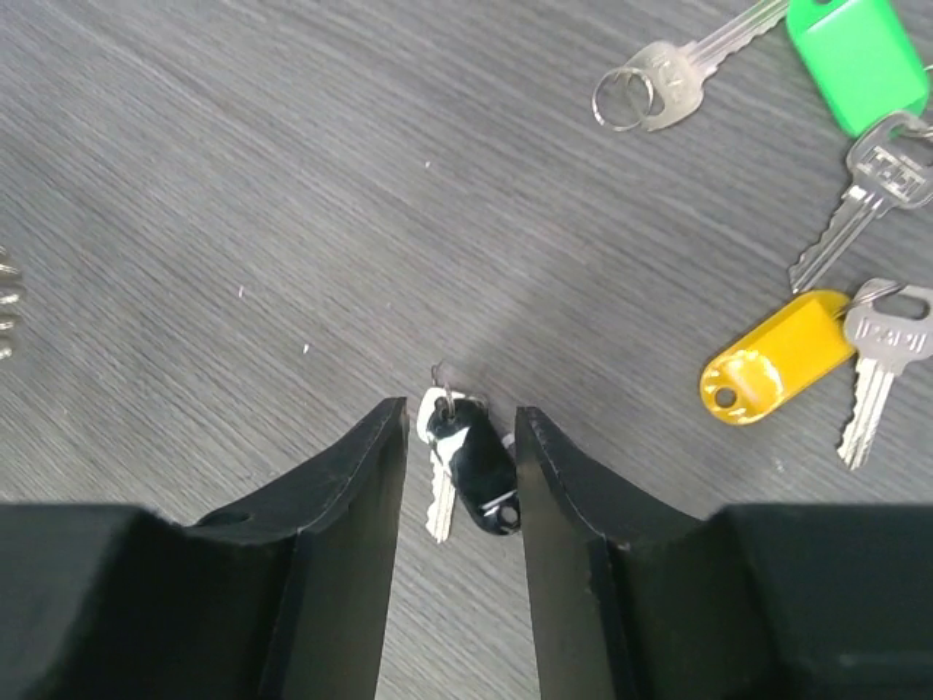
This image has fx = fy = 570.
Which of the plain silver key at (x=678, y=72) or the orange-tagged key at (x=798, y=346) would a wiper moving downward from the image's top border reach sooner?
the plain silver key

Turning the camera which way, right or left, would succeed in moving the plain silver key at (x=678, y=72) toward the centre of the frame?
right

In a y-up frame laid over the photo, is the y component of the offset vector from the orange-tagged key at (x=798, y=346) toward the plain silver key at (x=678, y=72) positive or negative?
positive

